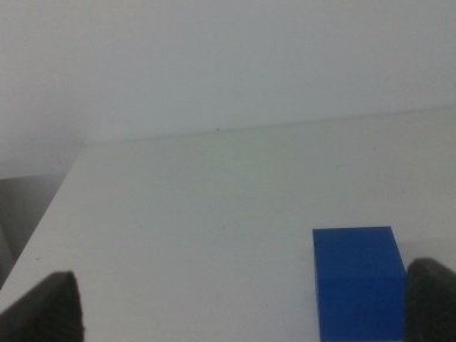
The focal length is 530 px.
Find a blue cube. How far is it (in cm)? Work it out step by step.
Position in the image: (359, 283)
Endpoints: (357, 228), (362, 341)
Size in pixels = √((362 − 357)² + (341 − 228)²) = 113 px
Physical size ≈ 6.9 cm
Depth = focal length × physical size / size in pixels = 530 × 6.9 / 113 = 32.4 cm
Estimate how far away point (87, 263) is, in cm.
44.5
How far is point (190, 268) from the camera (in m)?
0.420
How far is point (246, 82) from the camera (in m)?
0.625
